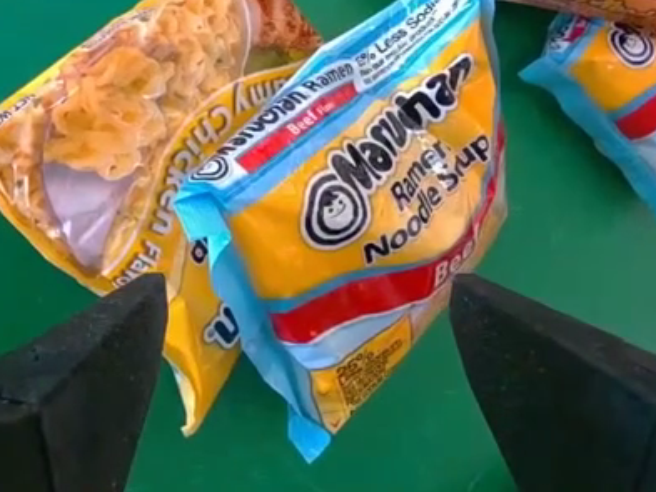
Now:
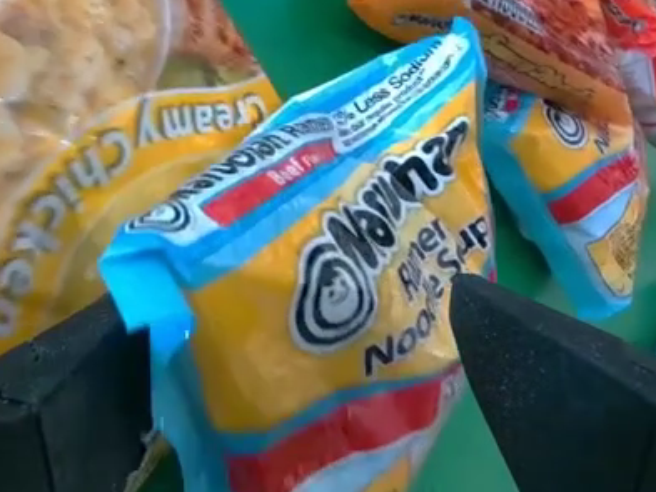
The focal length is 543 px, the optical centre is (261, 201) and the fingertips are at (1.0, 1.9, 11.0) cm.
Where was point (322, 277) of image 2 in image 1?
[323, 200]
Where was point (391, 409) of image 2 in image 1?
[391, 285]
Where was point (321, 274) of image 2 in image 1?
[322, 197]
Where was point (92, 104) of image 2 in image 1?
[203, 91]
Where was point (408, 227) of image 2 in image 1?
[410, 151]
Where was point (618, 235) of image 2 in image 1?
out of view
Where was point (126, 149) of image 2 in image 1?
[227, 117]
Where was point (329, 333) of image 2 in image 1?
[333, 237]
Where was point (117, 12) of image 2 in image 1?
[214, 28]
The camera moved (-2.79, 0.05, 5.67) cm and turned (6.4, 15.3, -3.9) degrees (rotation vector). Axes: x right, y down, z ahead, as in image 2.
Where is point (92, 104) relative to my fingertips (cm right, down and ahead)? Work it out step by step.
Same point in image 1: (203, 91)
Lens distortion: small
With the camera's turn undone = (203, 91) rotated by (-6.4, -15.3, 3.9) degrees = (57, 139)
Shift in x = 57 − 92 = -35 px
Pixels from centre = 57 − 261 = -204 px
Depth = (focal length × move right − pixels from centre × move ahead) ÷ shift = (543 × (-2.79) − (-204) × 5.67) ÷ (-35) = (-1514.97 − (-1156.68)) ÷ (-35) = -358.29 ÷ (-35) = 10.2 cm
Right of the camera = (x − centre x) × depth ÷ focal length = (92 − 261) × 10.2 ÷ 543 = -3.2 cm
Down from the camera = (y − centre y) × depth ÷ focal length = (104 − 201) × 10.2 ÷ 543 = -1.8 cm
From the fingertips = (right, down, depth) − fingertips = (-3.2, -1.8, 10.2) − (1.0, 1.9, 11.0) = (-4.2, -3.7, -0.8) cm
Between the fingers? no
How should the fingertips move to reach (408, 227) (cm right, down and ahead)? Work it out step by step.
Same point in image 1: (410, 151)
Lens distortion: small
With the camera's turn undone = (410, 151) rotated by (-6.4, -15.3, 3.9) degrees = (262, 218)
Shift in x = 262 − 408 = -146 px
Pixels from centre = 262 − 261 = 1 px
Depth = (focal length × move right − pixels from centre × move ahead) ÷ shift = (543 × (-2.79) − 1 × 5.67) ÷ (-146) = (-1514.97 − 5.67) ÷ (-146) = -1520.64 ÷ (-146) = 10.4 cm
Right of the camera = (x − centre x) × depth ÷ focal length = (408 − 261) × 10.4 ÷ 543 = 2.8 cm
Down from the camera = (y − centre y) × depth ÷ focal length = (227 − 201) × 10.4 ÷ 543 = 0.5 cm
From the fingertips = (right, down, depth) − fingertips = (2.8, 0.5, 10.4) − (1.0, 1.9, 11.0) = (1.8, -1.4, -0.6) cm
Between the fingers? maybe
